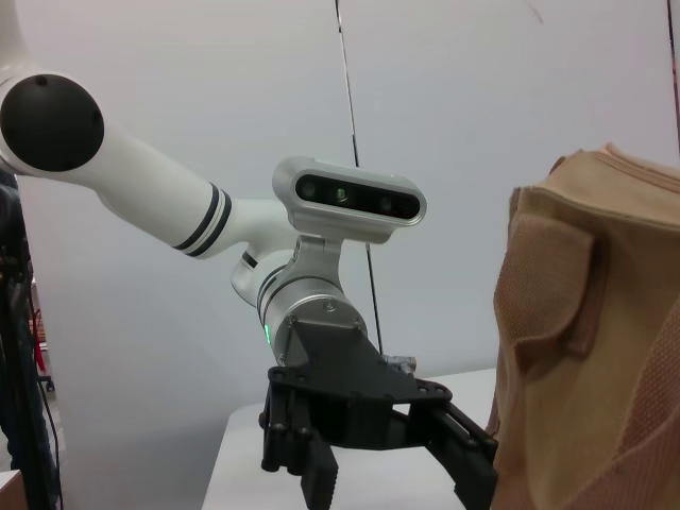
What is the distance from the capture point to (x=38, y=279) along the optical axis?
0.772 metres

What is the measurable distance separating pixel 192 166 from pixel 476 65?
13.89 inches

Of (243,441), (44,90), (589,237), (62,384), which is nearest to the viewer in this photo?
(589,237)

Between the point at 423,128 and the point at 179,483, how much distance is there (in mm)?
531

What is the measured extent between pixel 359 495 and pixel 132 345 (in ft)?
1.225

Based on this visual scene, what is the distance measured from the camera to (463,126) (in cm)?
76.5

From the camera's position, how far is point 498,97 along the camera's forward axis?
76.3cm

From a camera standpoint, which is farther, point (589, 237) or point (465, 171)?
point (465, 171)

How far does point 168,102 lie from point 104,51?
0.089m

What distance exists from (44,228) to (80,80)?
17.8 centimetres

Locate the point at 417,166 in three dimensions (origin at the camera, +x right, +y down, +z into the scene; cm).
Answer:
(8.4, -10.7, 76.9)

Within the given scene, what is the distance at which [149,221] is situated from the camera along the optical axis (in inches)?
18.19

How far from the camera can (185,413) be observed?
799 millimetres

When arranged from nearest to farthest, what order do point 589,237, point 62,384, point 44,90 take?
point 589,237, point 44,90, point 62,384

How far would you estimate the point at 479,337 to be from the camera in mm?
797

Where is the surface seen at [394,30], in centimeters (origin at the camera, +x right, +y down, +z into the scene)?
(5.5, -26.1, 74.9)

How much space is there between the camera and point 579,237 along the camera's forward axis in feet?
0.966

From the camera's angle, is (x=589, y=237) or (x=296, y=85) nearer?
(x=589, y=237)

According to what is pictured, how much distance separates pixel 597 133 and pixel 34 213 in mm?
671

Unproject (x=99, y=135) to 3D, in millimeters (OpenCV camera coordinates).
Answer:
(-159, -77, 416)

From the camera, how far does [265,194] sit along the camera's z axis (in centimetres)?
76.5

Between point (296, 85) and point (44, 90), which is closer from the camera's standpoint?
point (44, 90)

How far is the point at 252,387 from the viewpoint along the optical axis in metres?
0.798
